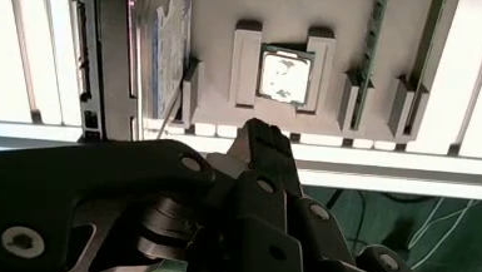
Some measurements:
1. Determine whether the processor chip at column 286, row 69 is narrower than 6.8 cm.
Yes.
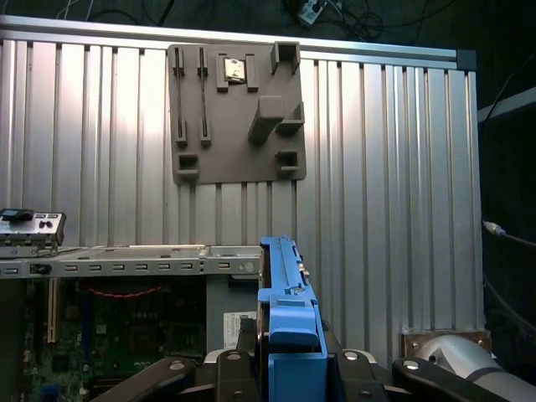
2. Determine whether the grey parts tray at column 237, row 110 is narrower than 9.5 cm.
No.
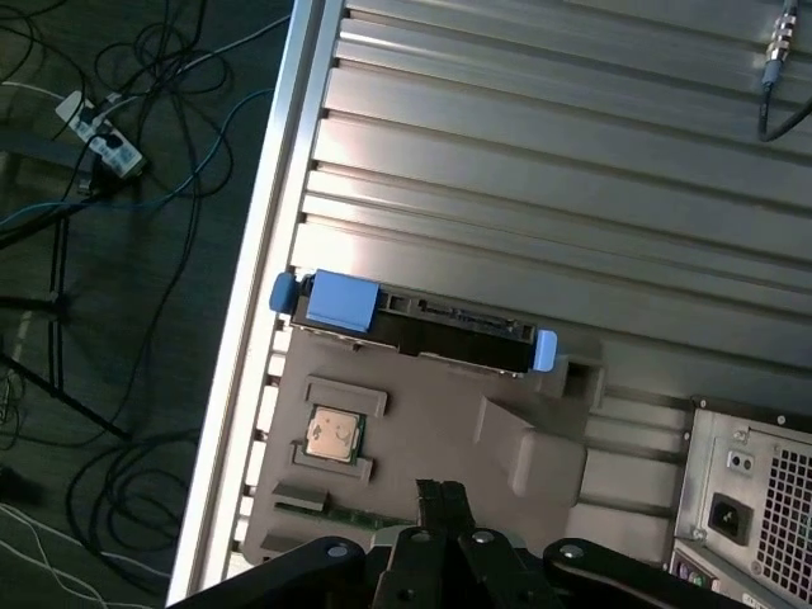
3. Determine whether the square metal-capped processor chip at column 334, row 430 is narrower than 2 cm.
No.
